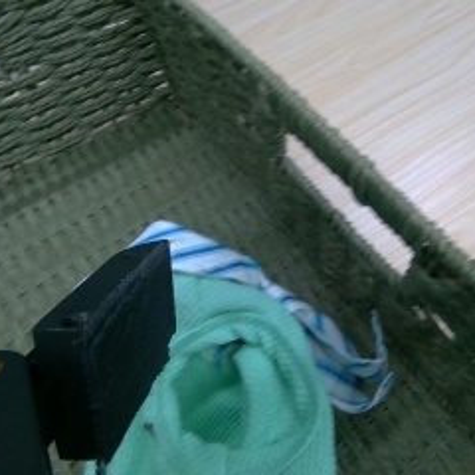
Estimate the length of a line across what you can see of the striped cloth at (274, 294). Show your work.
Physical size: about 12.7 cm
Opposite edges: (194, 231), (390, 386)
Size in pixels = sqrt((390 - 194)^2 + (386 - 231)^2) = 250 px
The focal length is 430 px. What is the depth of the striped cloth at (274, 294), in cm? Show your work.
Distance from the camera = focal length * physical size / size in pixels = 430 * 12.7 / 250 = 21.8 cm
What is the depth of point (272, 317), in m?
0.19
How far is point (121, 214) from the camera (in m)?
0.27
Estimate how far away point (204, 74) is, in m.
0.23
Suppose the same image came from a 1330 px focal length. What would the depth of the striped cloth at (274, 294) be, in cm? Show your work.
Distance from the camera = focal length * physical size / size in pixels = 1330 * 12.7 / 250 = 67.6 cm
